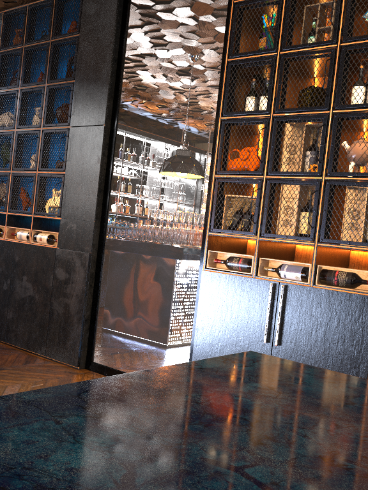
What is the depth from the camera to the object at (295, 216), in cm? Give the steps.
Opposite edges: (295, 184), (295, 236)
True span across the view ≈ 36.7 cm
Span in pixels = 236 - 184 = 52 px
Focal length ≈ 570 px
Distance = focal length × true span / span in pixels = 570 × 36.7 / 52 = 402.3 cm
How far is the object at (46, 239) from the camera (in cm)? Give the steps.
Opposite edges: (32, 236), (57, 239)
True span across the view ≈ 24.8 cm
Span in pixels = √((57 - 32)² + (239 - 236)²) = 25 px
Distance = focal length × true span / span in pixels = 570 × 24.8 / 25 = 565.4 cm
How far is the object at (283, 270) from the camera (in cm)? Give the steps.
Opposite edges: (258, 267), (309, 273)
True span across the view ≈ 35.5 cm
Span in pixels = √((309 - 258)² + (273 - 267)²) = 51 px
Distance = focal length × true span / span in pixels = 570 × 35.5 / 51 = 396.8 cm
